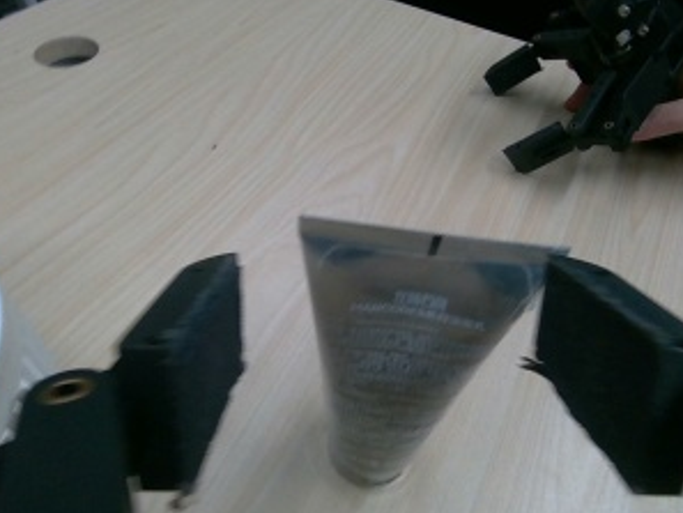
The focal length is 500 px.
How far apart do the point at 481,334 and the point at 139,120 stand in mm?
318

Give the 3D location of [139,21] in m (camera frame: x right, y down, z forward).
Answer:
(-0.182, -0.211, 0.450)

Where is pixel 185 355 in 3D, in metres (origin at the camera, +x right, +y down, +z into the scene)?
(-0.022, 0.014, 0.071)

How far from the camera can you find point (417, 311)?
0.408 feet

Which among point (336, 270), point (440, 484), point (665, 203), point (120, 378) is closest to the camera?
point (120, 378)

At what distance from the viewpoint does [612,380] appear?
0.252ft

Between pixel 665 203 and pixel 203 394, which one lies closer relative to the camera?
pixel 203 394

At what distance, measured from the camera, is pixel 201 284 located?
8.6cm

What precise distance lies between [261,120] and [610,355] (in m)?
0.331

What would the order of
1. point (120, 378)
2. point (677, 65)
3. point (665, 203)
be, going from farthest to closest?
point (665, 203), point (677, 65), point (120, 378)

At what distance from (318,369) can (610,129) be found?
221 millimetres

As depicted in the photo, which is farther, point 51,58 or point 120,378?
point 51,58

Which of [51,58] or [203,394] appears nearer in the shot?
[203,394]

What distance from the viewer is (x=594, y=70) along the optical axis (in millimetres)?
356

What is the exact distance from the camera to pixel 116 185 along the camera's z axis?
31.8 cm

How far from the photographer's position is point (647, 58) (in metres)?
0.294

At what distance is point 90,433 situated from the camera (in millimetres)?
57

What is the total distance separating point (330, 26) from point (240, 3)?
9.4 centimetres

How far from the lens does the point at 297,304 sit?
0.271 metres

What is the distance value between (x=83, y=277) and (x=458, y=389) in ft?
0.706

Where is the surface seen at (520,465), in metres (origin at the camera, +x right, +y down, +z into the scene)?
(0.081, 0.095, 0.224)

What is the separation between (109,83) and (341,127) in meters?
0.184

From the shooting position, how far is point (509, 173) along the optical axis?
1.156 feet
